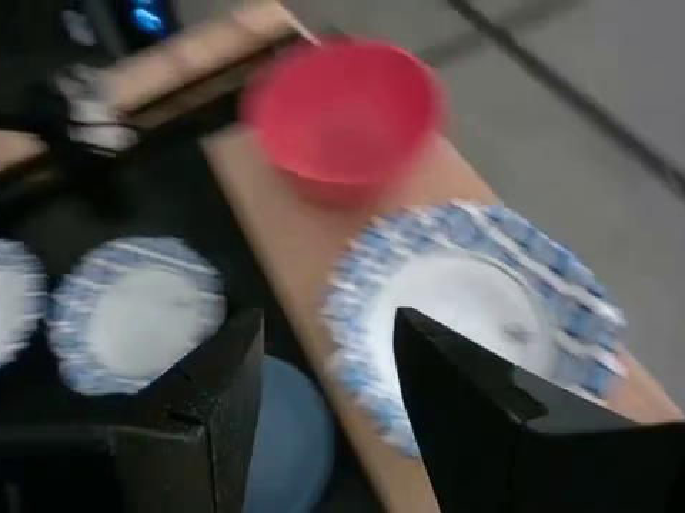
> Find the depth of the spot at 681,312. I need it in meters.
~1.289m
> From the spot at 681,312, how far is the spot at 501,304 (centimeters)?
~120.3cm
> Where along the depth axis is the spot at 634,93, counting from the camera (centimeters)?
~164.4cm
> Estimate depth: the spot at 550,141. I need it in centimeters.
~155.6cm
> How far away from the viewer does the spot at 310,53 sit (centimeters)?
~41.0cm
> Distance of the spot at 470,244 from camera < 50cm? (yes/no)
yes
